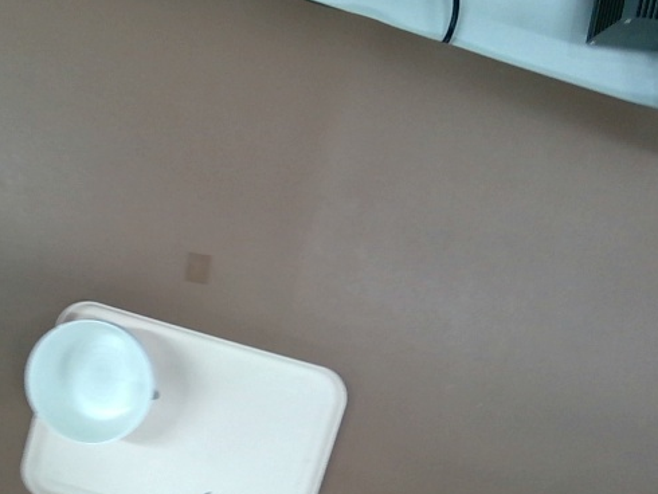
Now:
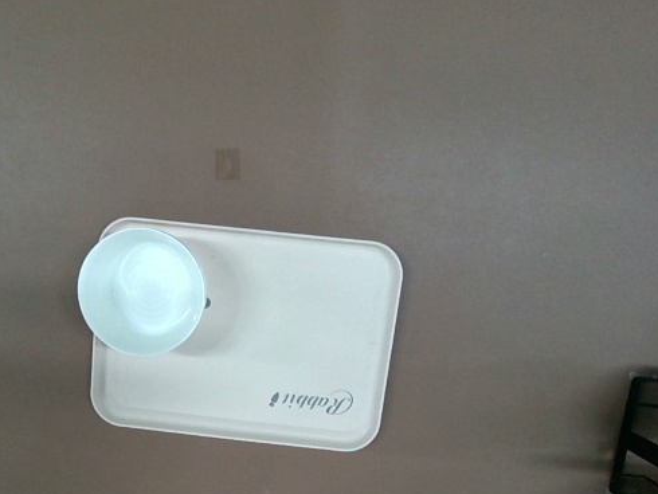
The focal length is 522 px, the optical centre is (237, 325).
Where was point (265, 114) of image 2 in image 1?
[241, 229]
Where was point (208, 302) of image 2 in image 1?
[156, 395]
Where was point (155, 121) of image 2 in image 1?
[135, 215]
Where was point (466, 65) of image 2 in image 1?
[433, 220]
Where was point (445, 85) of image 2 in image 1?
[411, 235]
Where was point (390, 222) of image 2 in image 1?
[341, 350]
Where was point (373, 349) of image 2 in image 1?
[307, 467]
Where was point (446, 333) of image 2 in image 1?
[378, 463]
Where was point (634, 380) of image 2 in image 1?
out of view
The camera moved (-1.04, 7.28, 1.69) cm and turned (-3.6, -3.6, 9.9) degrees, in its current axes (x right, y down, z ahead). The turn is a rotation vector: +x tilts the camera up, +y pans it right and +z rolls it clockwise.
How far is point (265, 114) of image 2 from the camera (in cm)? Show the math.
Same point in image 1: (241, 229)
Lens distortion: small
Without the rotation = (241, 229) rotated by (3.6, 3.6, -9.9) degrees = (254, 193)
Disparity in y = 193 - 114 = 79 px
Pixels from centre = 193 - 325 = -132 px
Depth = (focal length * move down - pixels from centre * move ahead) / disparity = (522 * 7.28 - (-132) * 1.69) / 79 = (3800.16 - (-223.08)) / 79 = 4023.24 / 79 = 50.9 cm
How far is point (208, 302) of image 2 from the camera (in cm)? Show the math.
Same point in image 1: (156, 395)
Lens distortion: small
Without the rotation = (156, 395) rotated by (3.6, 3.6, -9.9) degrees = (200, 371)
Disparity in y = 371 - 302 = 69 px
Pixels from centre = 371 - 325 = 46 px
Depth = (focal length * move down - pixels from centre * move ahead) / disparity = (522 * 7.28 - 46 * 1.69) / 69 = (3800.16 - 77.74) / 69 = 3722.42 / 69 = 53.9 cm
